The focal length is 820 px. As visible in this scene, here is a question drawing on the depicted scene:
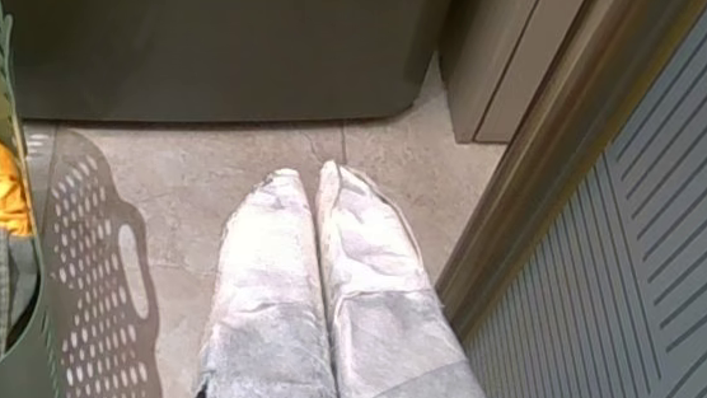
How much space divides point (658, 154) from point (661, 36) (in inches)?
2.05

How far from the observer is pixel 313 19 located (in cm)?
81.3

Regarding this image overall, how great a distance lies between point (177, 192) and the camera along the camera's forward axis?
35.26 inches

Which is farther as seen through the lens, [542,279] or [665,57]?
[542,279]

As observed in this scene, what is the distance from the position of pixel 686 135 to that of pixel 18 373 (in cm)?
40.6

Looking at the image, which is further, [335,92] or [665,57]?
[335,92]

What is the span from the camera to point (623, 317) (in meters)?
0.411

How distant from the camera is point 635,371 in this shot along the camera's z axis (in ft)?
1.315

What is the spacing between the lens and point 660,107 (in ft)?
1.271

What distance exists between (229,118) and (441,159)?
0.821ft

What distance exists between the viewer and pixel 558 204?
0.481 metres

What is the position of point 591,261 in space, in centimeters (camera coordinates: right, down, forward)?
(12.2, 3.3, 44.6)

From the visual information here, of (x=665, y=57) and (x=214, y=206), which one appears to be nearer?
(x=665, y=57)

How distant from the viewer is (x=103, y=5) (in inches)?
30.03

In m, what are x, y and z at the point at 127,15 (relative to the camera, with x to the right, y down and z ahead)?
(-0.220, -0.178, 0.779)

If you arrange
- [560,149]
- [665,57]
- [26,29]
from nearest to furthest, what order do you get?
[665,57], [560,149], [26,29]

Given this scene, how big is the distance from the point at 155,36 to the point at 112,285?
25.7cm

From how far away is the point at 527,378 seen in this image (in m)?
0.527

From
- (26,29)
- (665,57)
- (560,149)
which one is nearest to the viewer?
(665,57)

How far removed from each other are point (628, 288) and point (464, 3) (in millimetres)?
561

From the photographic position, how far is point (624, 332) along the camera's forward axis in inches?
16.08

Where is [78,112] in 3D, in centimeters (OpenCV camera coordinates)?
(-30.9, -9.8, 89.0)

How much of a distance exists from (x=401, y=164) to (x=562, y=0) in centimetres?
25.8
